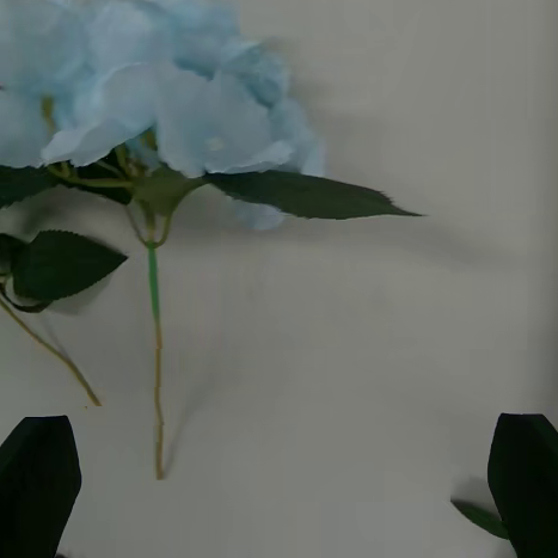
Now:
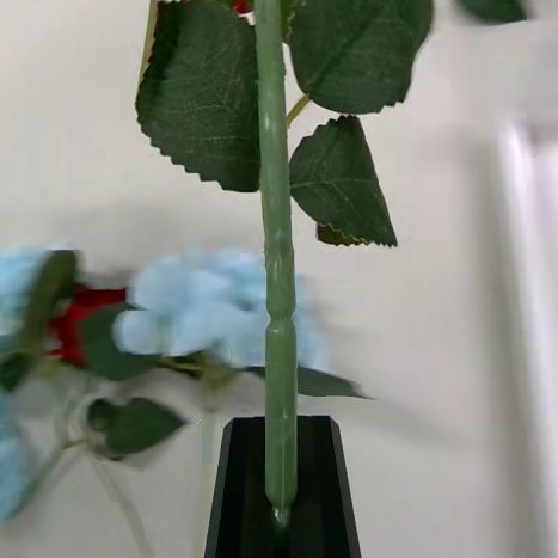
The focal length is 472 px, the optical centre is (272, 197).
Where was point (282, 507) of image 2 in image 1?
moved
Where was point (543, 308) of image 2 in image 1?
out of view
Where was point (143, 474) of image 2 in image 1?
[76, 320]
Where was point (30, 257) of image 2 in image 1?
out of view
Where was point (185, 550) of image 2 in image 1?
[141, 396]
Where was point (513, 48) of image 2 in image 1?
out of view
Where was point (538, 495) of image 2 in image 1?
out of view
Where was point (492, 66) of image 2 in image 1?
out of view
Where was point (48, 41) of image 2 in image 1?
out of view
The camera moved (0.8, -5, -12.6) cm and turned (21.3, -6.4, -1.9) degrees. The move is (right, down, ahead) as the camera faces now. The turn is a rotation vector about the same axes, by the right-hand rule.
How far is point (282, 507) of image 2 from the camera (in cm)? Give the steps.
Match in image 1: it moved, so can't triangulate
Depth ≈ 7.8 cm
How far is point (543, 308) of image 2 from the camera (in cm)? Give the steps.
Match in image 1: out of view, so can't triangulate
Depth ≈ 29.4 cm
